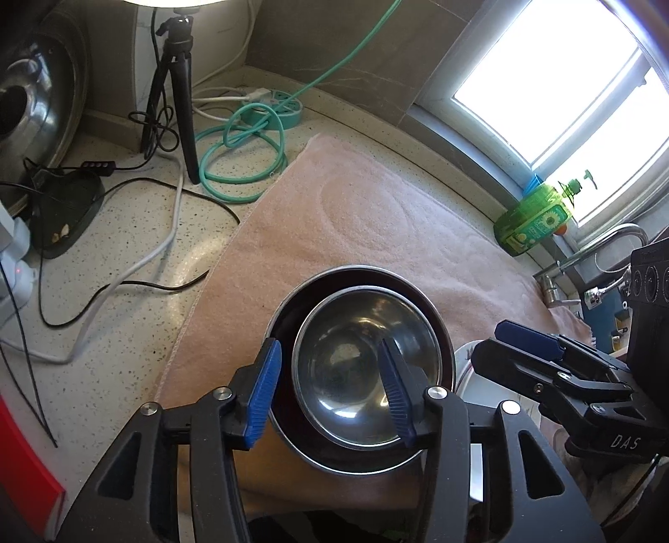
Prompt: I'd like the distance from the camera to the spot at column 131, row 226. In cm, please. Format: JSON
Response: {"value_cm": 22.5}

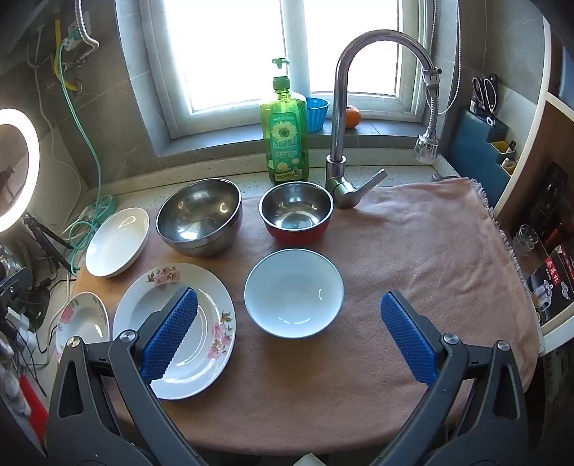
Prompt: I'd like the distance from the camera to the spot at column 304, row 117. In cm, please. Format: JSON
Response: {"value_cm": 37.9}

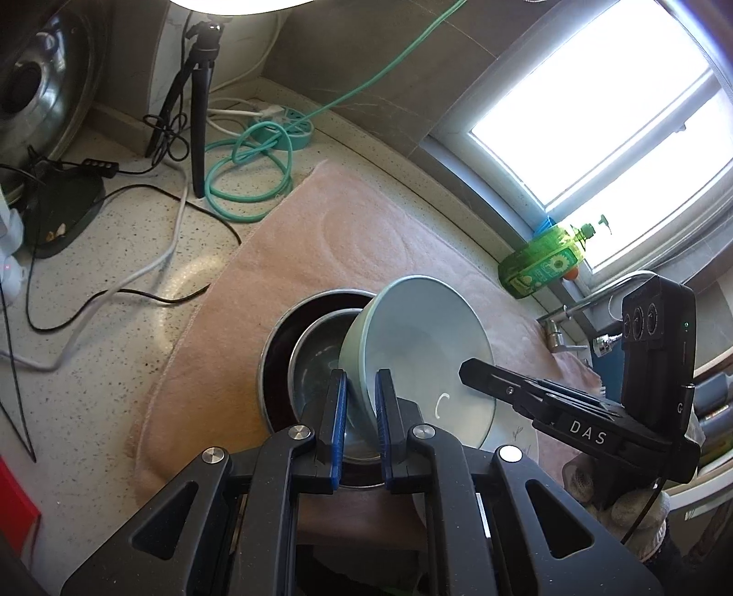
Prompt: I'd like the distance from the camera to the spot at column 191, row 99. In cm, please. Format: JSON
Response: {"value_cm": 19.2}

